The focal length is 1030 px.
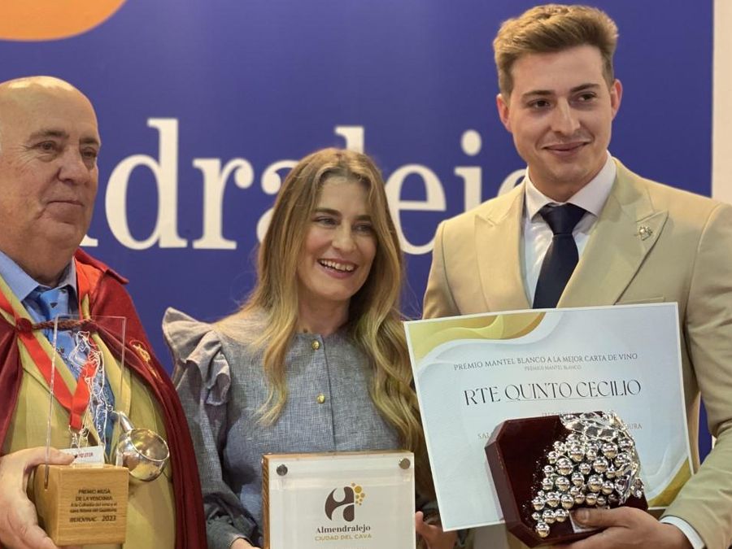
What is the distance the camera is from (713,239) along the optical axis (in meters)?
2.40

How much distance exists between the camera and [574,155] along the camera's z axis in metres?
2.53

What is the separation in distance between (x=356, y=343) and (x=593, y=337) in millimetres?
703

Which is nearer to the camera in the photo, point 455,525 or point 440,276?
point 455,525

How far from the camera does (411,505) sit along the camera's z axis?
224cm

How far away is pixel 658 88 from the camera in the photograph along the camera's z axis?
12.8ft

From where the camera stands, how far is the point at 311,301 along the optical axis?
9.05 ft

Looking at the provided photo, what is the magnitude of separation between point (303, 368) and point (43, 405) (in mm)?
658

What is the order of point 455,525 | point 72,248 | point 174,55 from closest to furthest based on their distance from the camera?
1. point 455,525
2. point 72,248
3. point 174,55

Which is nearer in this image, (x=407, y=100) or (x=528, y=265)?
(x=528, y=265)

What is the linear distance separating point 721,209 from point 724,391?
42 cm

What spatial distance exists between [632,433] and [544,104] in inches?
33.6

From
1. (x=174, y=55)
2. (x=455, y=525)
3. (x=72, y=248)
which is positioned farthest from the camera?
(x=174, y=55)

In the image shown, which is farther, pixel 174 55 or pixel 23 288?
pixel 174 55

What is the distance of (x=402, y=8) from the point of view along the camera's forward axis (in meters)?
3.83

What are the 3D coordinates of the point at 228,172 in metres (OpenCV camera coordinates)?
(-0.50, -0.37, 3.74)

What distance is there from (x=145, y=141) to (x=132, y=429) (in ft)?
5.50

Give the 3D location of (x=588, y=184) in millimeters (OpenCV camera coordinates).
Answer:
(549, -223, 2565)

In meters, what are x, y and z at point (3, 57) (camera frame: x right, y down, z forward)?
(-1.30, -0.78, 3.65)

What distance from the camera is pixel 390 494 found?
2.22 meters

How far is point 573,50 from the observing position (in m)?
2.55

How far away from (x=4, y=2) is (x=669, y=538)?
2856 mm

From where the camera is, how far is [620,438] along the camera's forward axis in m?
2.10
